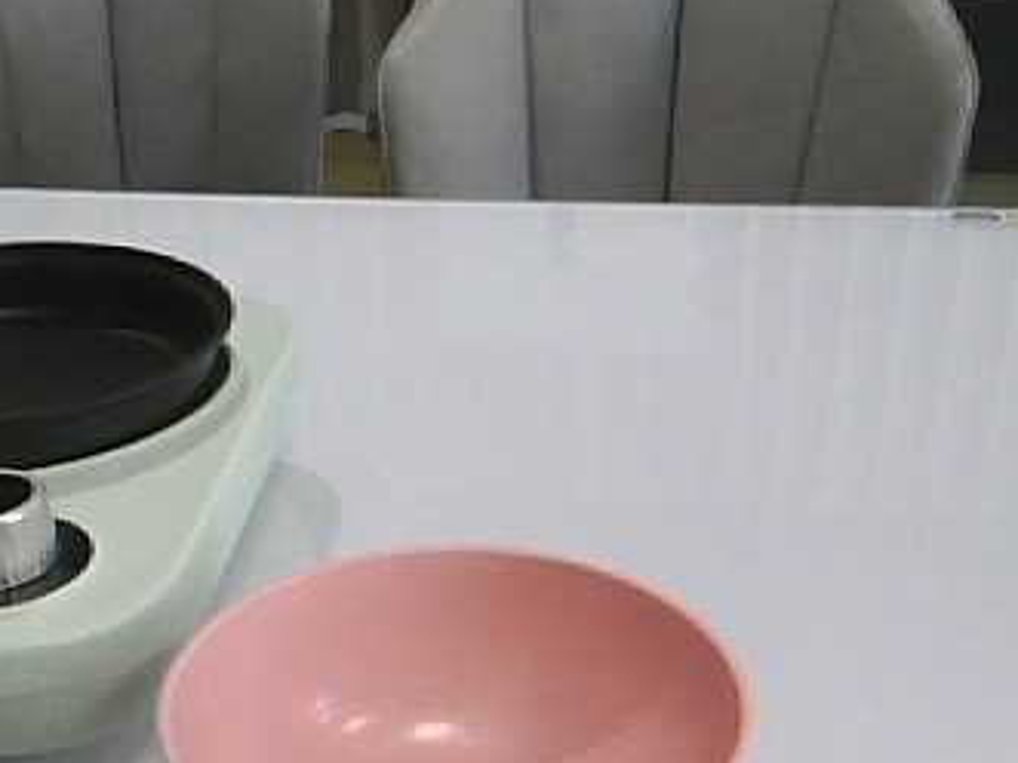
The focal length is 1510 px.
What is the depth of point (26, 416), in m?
0.434
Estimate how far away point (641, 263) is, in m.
0.786
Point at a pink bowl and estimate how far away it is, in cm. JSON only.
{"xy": [444, 678], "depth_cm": 39.6}
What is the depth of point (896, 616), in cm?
47.6
